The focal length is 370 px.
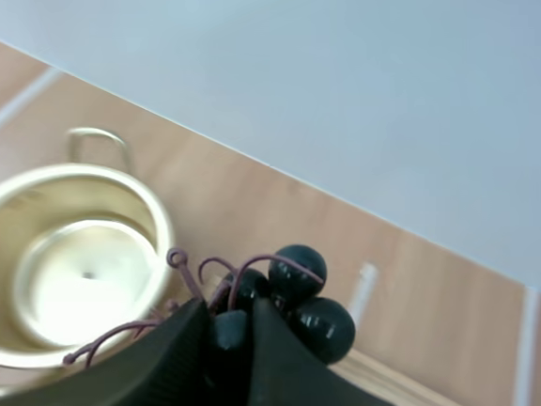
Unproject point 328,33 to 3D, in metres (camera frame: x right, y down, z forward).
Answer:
(0.042, -0.123, 0.267)

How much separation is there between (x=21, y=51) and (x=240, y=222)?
0.42m

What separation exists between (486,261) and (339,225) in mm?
152

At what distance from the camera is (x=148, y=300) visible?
280 millimetres

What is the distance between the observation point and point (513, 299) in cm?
38.8

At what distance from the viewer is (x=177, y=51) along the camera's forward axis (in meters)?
0.37

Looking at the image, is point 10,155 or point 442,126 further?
point 10,155

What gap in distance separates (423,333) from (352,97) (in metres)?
0.24

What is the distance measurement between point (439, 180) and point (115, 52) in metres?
0.38

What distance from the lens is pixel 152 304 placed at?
0.28 meters

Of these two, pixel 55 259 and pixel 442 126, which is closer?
pixel 442 126

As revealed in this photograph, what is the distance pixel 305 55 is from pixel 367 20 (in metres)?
0.06

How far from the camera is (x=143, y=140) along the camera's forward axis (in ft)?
1.51

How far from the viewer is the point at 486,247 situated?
341 mm

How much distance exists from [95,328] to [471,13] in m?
0.32

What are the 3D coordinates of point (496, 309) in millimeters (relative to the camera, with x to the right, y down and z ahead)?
(240, 113, 380)

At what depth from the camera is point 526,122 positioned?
240 millimetres

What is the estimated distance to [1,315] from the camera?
26.3 centimetres

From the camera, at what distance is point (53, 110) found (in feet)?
1.56

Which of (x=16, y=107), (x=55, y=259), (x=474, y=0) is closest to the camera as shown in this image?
(x=474, y=0)

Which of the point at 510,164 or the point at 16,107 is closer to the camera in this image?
the point at 510,164

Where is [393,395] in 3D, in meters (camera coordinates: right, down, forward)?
(0.112, 0.175, 0.324)

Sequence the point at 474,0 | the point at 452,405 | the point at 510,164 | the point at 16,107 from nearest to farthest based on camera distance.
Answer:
the point at 474,0 → the point at 510,164 → the point at 452,405 → the point at 16,107
